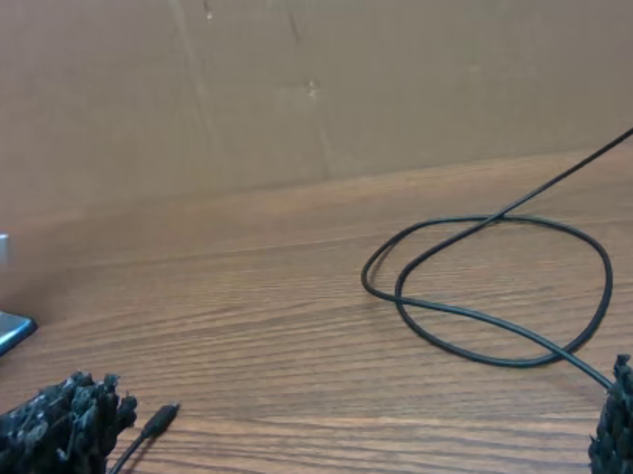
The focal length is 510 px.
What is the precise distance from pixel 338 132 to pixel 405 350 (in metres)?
0.34

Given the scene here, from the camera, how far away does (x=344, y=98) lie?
1.965 ft

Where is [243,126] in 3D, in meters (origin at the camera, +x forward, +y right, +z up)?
(0.650, -0.092, 0.141)

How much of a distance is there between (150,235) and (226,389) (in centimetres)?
31.8

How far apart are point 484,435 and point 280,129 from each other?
45.7 cm

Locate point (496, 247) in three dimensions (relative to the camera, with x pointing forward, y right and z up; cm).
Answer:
(43.1, 15.8, -1.0)

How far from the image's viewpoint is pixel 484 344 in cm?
34.0

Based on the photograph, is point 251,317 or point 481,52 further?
point 481,52

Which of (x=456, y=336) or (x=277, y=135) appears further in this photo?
(x=277, y=135)

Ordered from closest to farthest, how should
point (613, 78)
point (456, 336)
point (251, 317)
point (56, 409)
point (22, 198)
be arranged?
1. point (56, 409)
2. point (456, 336)
3. point (251, 317)
4. point (613, 78)
5. point (22, 198)

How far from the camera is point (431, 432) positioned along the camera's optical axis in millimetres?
292

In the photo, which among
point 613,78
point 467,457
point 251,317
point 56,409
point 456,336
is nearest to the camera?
point 56,409

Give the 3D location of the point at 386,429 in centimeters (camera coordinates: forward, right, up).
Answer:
(30.3, 4.2, -11.5)

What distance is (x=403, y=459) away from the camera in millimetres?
284

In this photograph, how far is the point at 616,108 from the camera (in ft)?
1.73

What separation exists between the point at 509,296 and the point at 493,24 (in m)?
0.31

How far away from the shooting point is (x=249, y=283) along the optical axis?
481 mm

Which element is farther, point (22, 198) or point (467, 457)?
point (22, 198)

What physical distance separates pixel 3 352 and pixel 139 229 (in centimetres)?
21.7

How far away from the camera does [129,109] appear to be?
0.68 meters

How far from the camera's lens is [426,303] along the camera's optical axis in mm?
385

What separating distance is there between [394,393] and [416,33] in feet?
1.30

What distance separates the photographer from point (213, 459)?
31.8 centimetres
